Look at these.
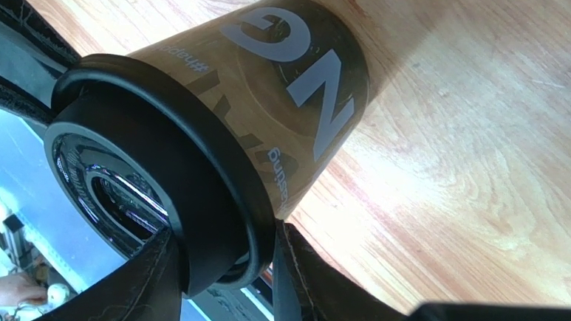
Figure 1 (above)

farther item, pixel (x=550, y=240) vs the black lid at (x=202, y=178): pixel (x=550, y=240)
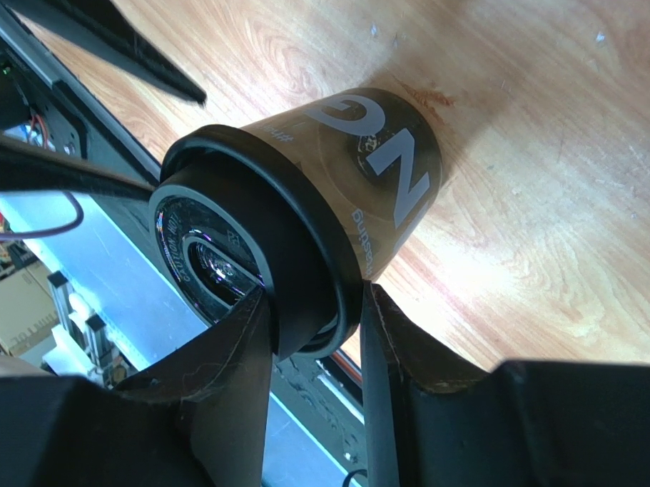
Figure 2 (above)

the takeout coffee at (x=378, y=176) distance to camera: 6.1 in
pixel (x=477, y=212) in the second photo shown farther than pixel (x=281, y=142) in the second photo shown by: 2.6 in
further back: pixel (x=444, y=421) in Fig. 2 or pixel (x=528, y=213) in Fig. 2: pixel (x=528, y=213) in Fig. 2
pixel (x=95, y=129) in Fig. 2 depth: 16.2 in
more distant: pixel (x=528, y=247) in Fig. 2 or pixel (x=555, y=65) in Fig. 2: pixel (x=528, y=247) in Fig. 2
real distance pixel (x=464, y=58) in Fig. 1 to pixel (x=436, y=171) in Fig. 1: 2.0 in
